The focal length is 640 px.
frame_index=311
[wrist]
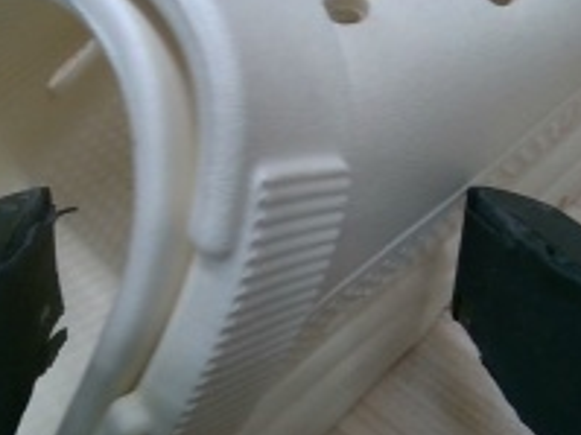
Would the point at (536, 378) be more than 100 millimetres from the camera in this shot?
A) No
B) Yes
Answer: A
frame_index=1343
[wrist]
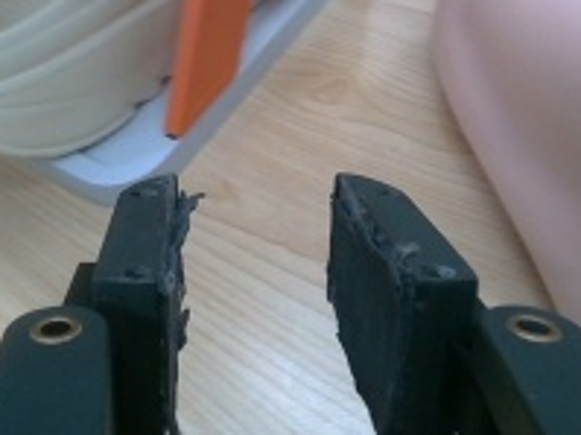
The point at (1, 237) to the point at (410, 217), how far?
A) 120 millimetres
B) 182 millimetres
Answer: B
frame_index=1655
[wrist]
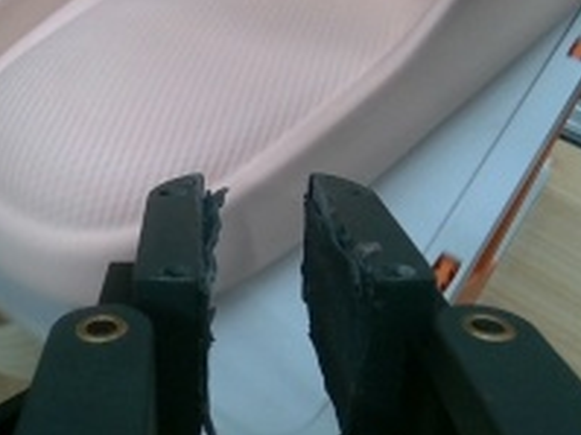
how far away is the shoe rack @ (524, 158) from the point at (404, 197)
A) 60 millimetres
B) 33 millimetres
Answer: B
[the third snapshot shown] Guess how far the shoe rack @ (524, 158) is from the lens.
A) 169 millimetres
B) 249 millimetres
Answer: A
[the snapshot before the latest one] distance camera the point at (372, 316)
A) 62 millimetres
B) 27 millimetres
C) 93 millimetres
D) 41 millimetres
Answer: C
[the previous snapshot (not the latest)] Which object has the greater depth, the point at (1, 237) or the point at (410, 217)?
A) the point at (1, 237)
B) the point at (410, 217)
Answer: A
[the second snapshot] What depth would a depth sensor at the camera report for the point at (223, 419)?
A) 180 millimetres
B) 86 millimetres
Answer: A
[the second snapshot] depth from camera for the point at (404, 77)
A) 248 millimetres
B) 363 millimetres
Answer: A
